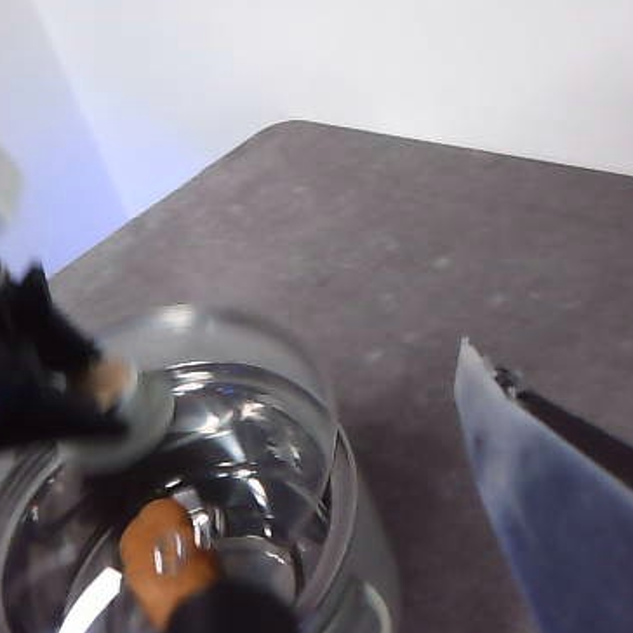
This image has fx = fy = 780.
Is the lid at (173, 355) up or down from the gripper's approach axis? down
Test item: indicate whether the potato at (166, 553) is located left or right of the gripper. left
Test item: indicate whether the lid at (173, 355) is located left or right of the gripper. left
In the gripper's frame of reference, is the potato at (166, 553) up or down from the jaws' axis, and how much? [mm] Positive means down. +280
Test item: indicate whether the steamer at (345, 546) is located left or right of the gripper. right
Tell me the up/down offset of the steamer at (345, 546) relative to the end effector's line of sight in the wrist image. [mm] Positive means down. +222
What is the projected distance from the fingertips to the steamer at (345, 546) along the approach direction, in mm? 197
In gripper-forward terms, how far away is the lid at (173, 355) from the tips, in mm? 354
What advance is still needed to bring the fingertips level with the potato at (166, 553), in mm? 254
